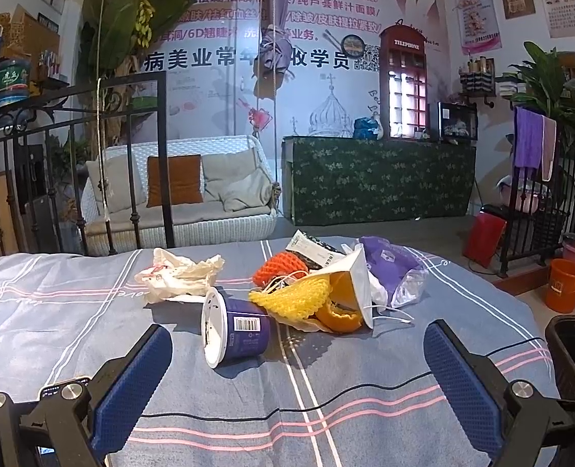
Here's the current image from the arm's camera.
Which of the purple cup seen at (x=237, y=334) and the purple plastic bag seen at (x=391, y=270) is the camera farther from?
purple plastic bag
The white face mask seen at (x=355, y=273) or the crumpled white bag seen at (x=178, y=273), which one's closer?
white face mask
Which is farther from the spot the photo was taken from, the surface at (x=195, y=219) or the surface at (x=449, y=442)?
surface at (x=195, y=219)
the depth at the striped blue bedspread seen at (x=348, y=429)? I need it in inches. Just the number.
8.5
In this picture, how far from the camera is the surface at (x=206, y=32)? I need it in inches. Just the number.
90.7
